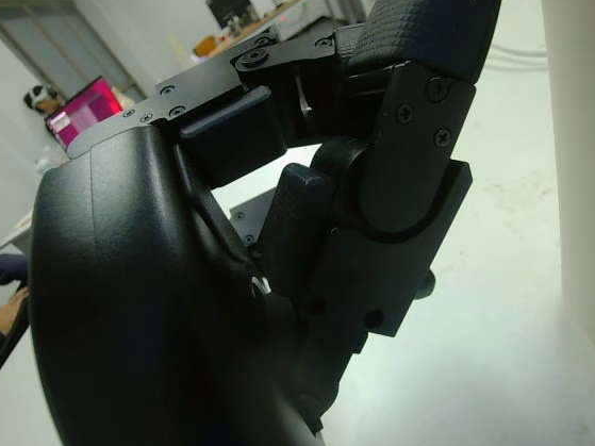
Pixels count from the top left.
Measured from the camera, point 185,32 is 3206 mm away.
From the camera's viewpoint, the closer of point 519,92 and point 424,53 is point 424,53.
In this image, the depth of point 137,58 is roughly 3399 mm.
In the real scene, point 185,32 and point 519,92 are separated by 3746 mm, point to point.
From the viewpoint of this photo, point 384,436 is 162 mm away.
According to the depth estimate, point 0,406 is 343 mm from the camera.
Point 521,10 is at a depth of 413 mm.
